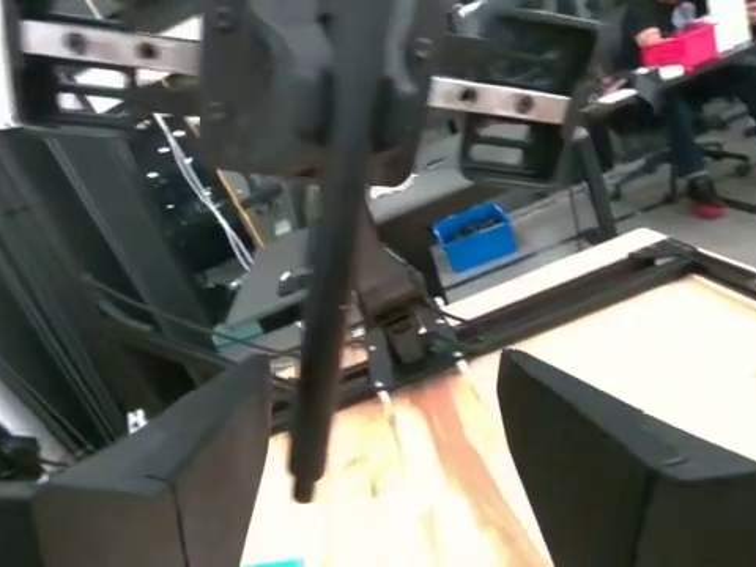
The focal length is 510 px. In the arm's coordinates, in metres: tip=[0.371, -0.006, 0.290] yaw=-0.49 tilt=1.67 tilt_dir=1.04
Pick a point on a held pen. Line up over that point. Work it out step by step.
Held pen: at (329, 268)
Going straight down, the gripper lands at: (384, 371)
Error right in the picture ≈ -0.001 m
Error up in the picture ≈ -0.003 m
Picture right, in the arm's axes = (cos(yaw), sin(yaw)) = (cos(-0.49), sin(-0.49)) = (0.882, -0.471)
Picture up, in the arm's axes = (-sin(yaw), cos(yaw)) = (0.471, 0.882)
Move = error right × picture right + error up × picture up = -0.001 × (0.882, -0.471) + (-0.003) × (0.471, 0.882) = (-0.002, -0.002) m
Goal = tip + move = (0.371, -0.006) + (-0.002, -0.002) = (0.369, -0.008) m
Distance to move = √((-0.002)² + (-0.002)²) = 0.003 m
Lined up before moving (within 0.02 m)? 0.003 < 0.02, so yes
